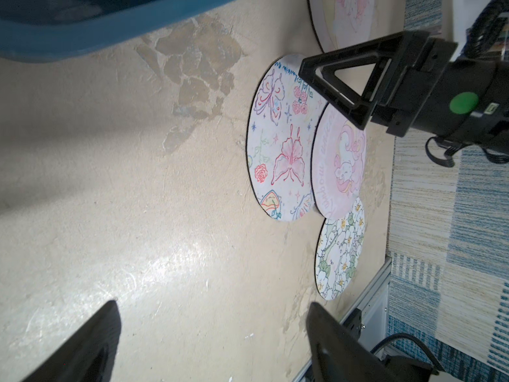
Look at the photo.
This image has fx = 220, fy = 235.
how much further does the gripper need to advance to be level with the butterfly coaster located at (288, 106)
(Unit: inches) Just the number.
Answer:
7.7
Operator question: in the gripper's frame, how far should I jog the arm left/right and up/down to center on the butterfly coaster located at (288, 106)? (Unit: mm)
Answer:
74 to the right; 56 up
